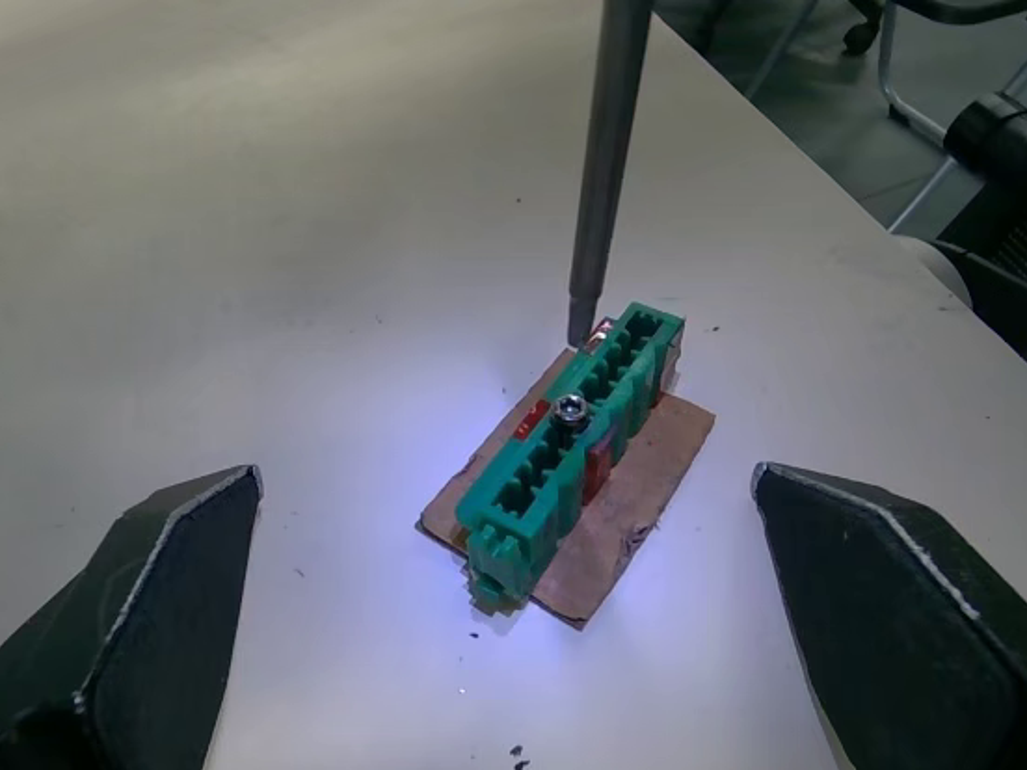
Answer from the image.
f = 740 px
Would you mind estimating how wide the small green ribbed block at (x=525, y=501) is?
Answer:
1.4 cm
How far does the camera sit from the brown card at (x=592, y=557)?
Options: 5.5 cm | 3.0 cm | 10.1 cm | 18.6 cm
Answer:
10.1 cm
